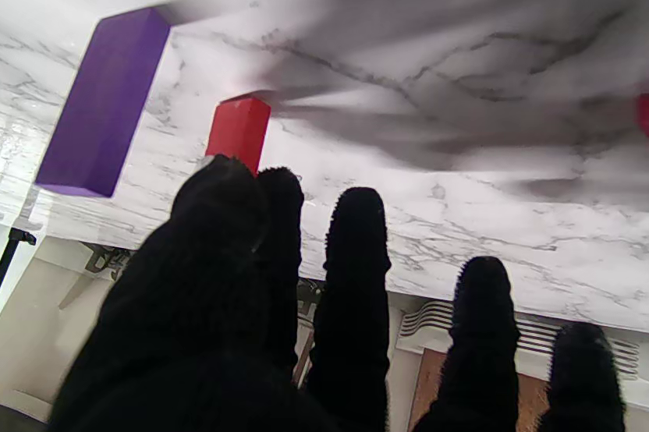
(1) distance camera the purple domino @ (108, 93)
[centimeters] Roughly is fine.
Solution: 9 cm.
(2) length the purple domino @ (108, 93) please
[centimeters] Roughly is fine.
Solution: Somewhere around 4 cm.
